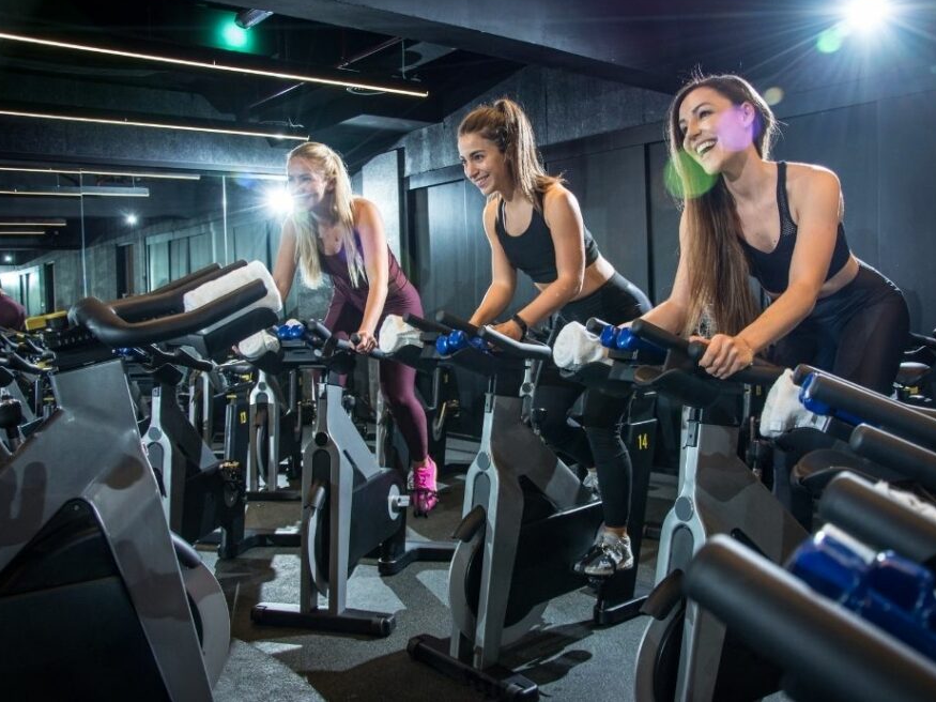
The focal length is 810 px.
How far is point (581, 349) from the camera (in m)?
1.975
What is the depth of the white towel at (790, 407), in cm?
132.2
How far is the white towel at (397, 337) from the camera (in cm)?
279.9
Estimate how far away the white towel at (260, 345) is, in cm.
328.1
